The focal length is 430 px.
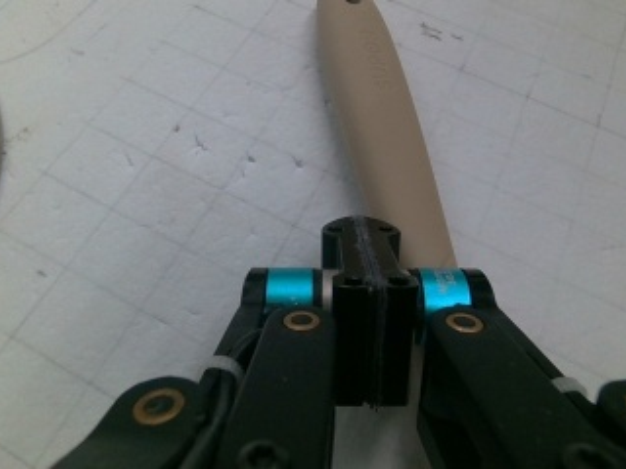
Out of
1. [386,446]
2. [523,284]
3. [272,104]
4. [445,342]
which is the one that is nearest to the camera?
[445,342]

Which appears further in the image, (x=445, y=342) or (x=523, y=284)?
(x=523, y=284)

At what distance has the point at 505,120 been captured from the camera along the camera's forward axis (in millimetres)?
138

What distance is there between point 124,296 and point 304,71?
90 mm

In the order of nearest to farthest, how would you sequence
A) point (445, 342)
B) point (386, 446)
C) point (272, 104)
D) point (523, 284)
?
point (445, 342)
point (386, 446)
point (523, 284)
point (272, 104)

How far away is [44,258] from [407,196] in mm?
96

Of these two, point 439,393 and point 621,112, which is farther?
point 621,112

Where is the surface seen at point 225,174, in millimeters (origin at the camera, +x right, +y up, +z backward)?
(-26, 18, -125)

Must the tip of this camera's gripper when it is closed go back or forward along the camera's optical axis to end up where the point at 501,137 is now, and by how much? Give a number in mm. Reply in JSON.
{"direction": "forward", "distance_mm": 21}

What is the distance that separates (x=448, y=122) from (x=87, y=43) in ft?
0.404

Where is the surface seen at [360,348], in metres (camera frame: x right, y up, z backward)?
(0.008, -0.020, -0.075)

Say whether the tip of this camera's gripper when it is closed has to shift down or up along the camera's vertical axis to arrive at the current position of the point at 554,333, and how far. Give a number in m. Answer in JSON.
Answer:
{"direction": "down", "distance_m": 0.019}

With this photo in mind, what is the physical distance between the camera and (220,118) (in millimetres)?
133

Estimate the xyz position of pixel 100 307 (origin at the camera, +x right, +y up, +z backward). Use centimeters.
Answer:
(-5.4, -1.9, -10.8)

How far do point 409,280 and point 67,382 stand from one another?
8.4 centimetres

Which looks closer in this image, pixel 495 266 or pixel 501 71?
pixel 495 266

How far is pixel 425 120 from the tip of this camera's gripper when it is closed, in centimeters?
5.6

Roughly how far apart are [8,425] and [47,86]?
99 millimetres

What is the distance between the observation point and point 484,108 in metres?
0.139

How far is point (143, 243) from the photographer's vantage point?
0.115 metres

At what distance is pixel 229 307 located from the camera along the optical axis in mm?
109

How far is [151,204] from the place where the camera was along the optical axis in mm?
120

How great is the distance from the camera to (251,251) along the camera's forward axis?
0.379 ft

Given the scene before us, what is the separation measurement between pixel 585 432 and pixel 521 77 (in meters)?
0.131

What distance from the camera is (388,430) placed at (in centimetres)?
9.3

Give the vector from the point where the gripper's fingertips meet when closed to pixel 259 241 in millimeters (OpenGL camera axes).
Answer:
(-25, 6, -3)

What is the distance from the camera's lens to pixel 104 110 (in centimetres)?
13.2
